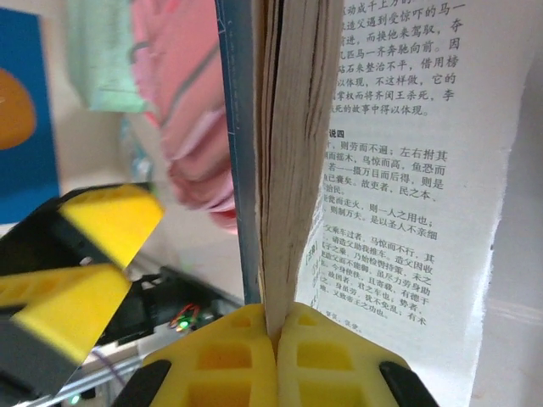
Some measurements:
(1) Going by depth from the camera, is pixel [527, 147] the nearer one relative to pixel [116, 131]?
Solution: Yep
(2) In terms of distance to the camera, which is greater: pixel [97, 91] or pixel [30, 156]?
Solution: Pixel [30, 156]
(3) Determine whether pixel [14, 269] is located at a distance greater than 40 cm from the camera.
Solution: Nope
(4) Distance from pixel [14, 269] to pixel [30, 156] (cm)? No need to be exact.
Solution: 62 cm
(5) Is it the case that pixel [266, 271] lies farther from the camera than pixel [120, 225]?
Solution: Nope
